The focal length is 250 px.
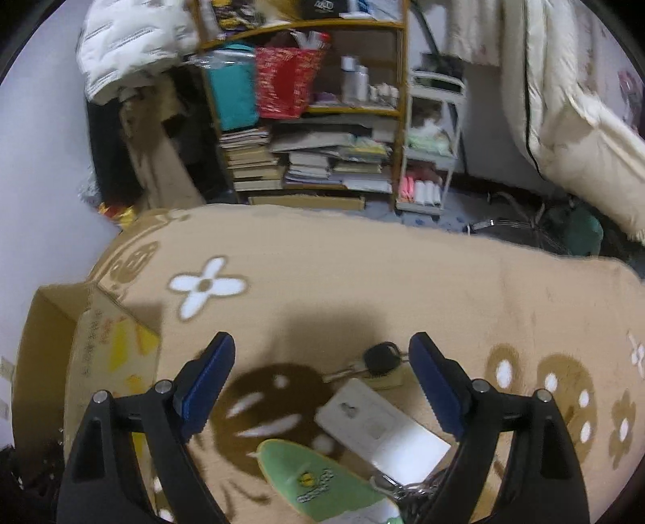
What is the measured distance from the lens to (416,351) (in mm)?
98

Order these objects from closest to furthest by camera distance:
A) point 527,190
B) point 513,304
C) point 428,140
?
point 513,304
point 428,140
point 527,190

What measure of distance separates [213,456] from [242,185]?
3.217ft

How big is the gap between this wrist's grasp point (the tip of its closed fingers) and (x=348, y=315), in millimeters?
111

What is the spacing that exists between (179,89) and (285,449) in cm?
111.4

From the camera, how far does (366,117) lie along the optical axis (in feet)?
2.505

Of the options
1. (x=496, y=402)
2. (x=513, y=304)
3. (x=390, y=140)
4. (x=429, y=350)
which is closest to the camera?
(x=496, y=402)

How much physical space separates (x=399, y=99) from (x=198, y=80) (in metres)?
0.798

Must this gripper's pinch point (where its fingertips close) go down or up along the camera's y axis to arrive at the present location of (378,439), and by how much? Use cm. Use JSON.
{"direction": "down", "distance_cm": 9.2}

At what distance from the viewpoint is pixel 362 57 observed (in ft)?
2.273

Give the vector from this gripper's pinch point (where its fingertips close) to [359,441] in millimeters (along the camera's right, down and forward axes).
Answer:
(26, 93, 22)

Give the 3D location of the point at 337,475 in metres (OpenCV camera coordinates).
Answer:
(0.012, 0.160, 0.142)

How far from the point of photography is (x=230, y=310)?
242 mm

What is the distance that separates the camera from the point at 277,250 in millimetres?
299

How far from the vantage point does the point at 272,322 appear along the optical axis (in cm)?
23.4

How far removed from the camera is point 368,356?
0.199m

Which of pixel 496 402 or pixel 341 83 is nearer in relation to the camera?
pixel 496 402

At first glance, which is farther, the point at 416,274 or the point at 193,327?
the point at 416,274

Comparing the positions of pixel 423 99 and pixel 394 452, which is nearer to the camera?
pixel 394 452

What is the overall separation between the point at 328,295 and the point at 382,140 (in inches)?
31.57

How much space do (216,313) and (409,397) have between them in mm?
203

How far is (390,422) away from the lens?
0.158 meters

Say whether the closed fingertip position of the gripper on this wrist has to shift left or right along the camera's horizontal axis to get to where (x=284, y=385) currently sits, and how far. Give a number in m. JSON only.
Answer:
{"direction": "left", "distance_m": 0.034}

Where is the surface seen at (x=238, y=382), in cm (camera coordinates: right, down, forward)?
(-7.4, 10.2, 19.6)

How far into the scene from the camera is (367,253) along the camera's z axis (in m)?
0.290

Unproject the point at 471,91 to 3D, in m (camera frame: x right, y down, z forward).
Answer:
(0.636, -0.752, 0.715)

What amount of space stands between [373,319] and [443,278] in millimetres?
100
